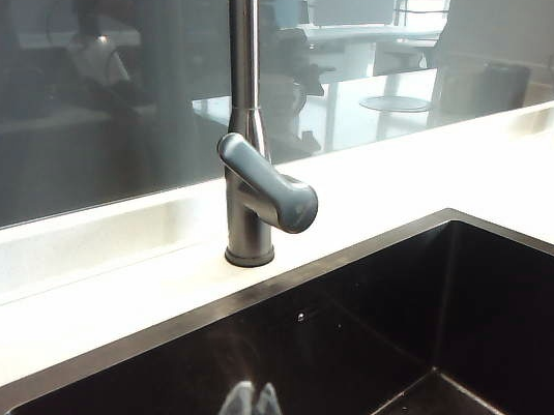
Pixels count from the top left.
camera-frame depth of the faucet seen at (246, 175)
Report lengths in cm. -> Looks like 32.8cm.
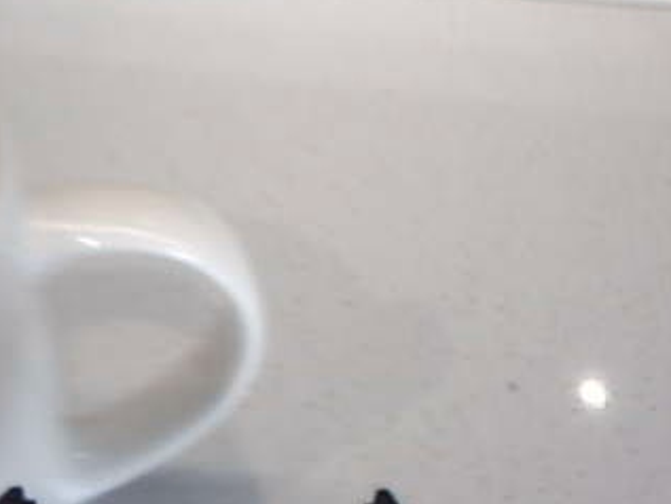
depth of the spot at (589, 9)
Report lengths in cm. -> Looks like 35.9cm.
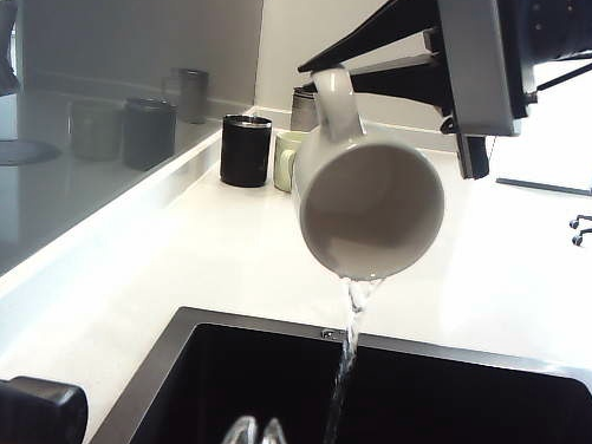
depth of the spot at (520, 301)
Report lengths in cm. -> Looks like 62.8cm.
